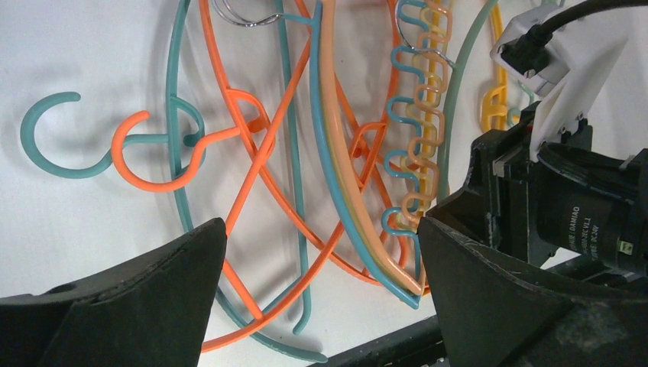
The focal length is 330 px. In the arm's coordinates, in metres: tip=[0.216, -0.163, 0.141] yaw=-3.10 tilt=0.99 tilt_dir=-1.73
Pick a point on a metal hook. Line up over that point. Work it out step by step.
Metal hook: pixel (237, 21)
Where the gripper would land: (277, 217)
Gap right in the image ≈ -0.036 m
Gap up in the image ≈ 0.167 m
Image right, in the arm's axes = (cos(yaw), sin(yaw)) = (cos(-3.10), sin(-3.10)) = (-0.999, -0.042)
Image up, in the arm's axes = (-sin(yaw), cos(yaw)) = (0.042, -0.999)
Move = gap right · image right + gap up · image up = -0.036 · (-0.999, -0.042) + 0.167 · (0.042, -0.999) = (0.043, -0.165) m
New position = tip + move = (0.216, -0.163) + (0.043, -0.165) = (0.259, -0.328) m
Length of the move = √(0.043² + (-0.165)²) = 0.171 m
Lined up before the move (within 0.02 m)? 0.171 ≥ 0.02, so no
